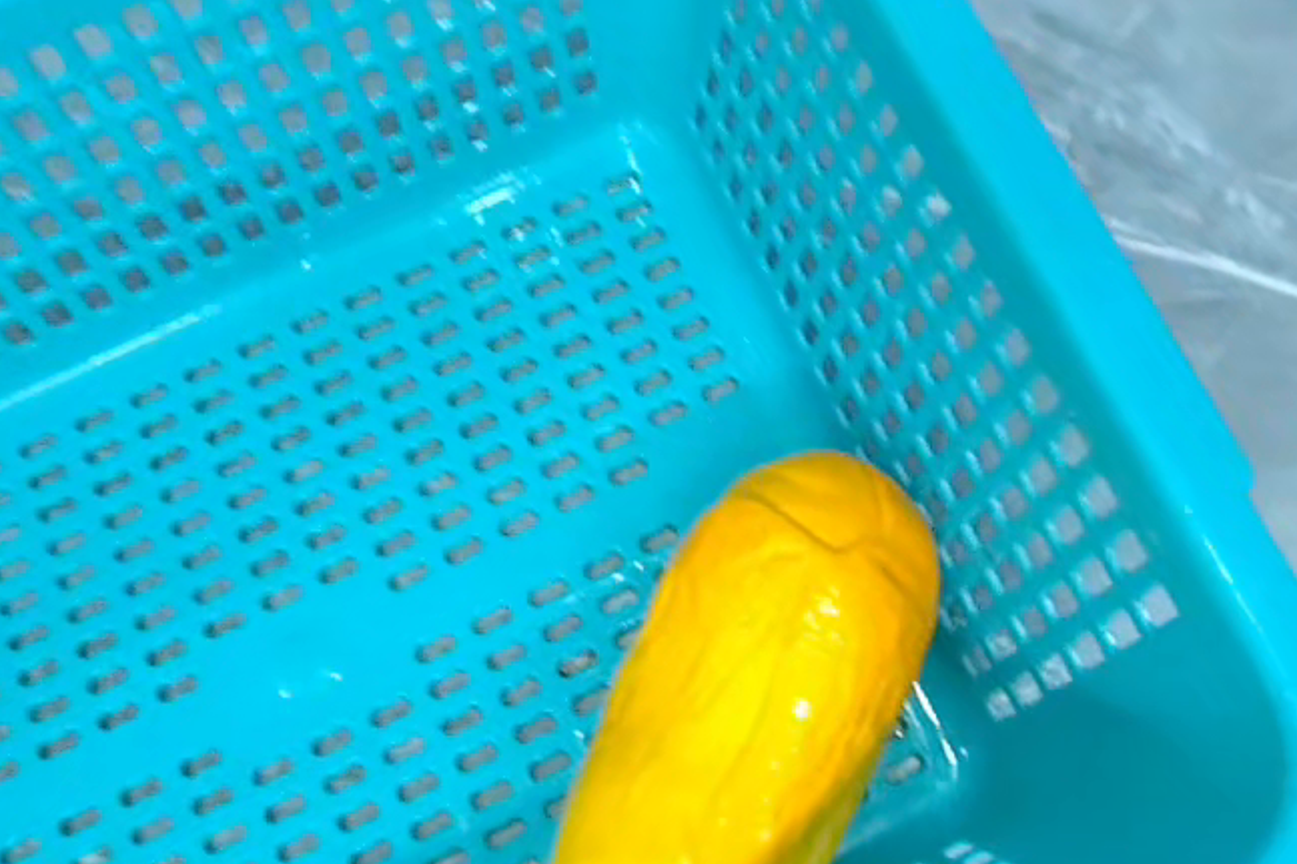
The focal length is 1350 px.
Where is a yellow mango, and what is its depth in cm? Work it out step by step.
Location: (766, 678)
Edges: (617, 675), (864, 791)
Size in the image = sqrt((864 - 617)^2 + (791 - 675)^2) = 273 px
True size: about 5.5 cm
Distance = focal length * true size / size in the image = 1350 * 5.5 / 273 = 27.2 cm
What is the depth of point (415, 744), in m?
0.33
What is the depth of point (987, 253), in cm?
26.2
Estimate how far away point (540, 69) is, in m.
0.35
